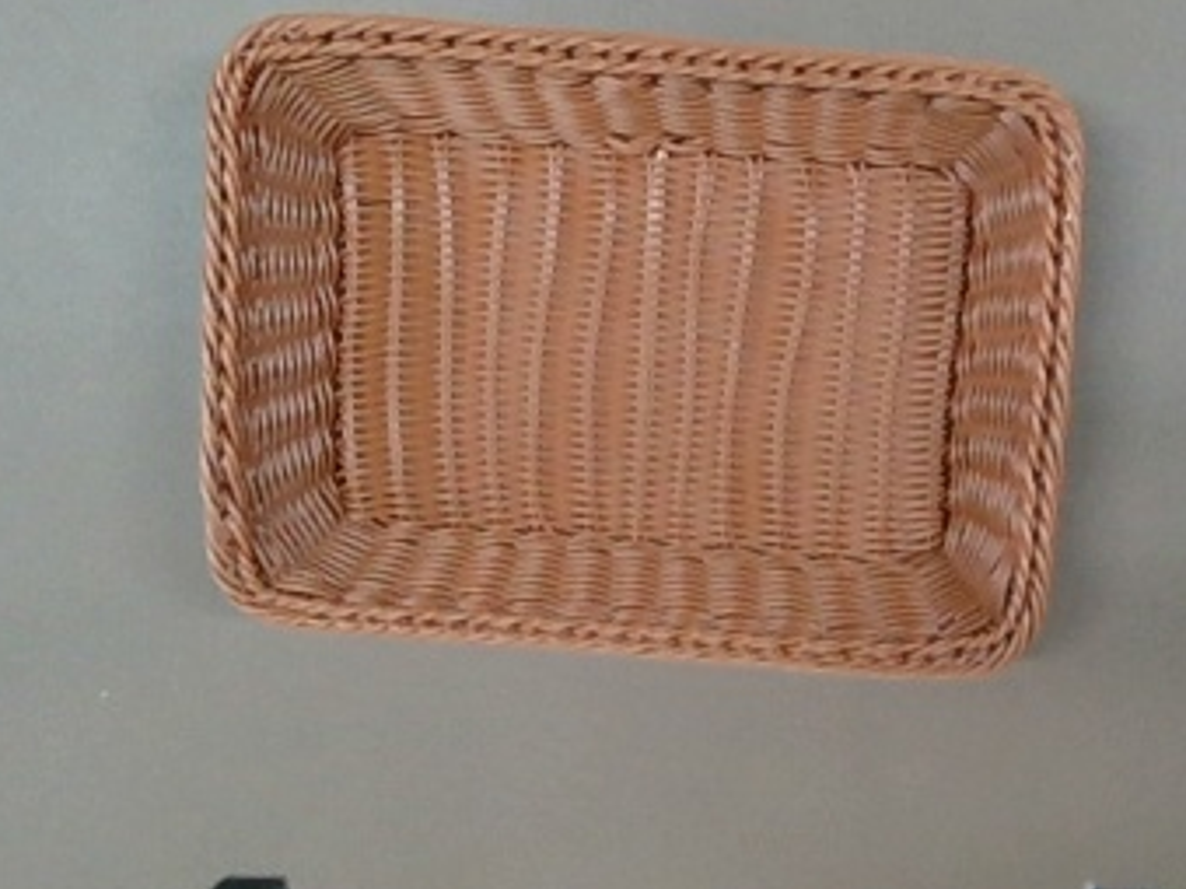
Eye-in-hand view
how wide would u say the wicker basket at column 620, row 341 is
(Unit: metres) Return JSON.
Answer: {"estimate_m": 0.243}
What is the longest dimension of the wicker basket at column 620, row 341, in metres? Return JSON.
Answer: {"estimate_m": 0.341}
